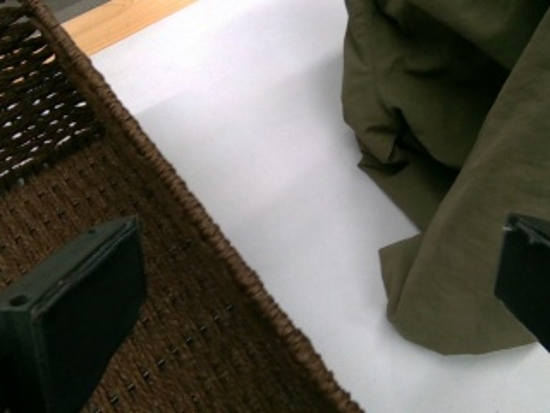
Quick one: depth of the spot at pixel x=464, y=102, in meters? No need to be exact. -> I'd say 0.22 m.
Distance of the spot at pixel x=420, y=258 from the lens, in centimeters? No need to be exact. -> 19 cm from the camera.
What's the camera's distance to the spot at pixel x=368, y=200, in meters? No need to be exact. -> I'd estimate 0.27 m.
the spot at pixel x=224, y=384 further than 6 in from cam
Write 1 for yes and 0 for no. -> 1
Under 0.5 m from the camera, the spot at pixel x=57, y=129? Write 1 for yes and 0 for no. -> 1
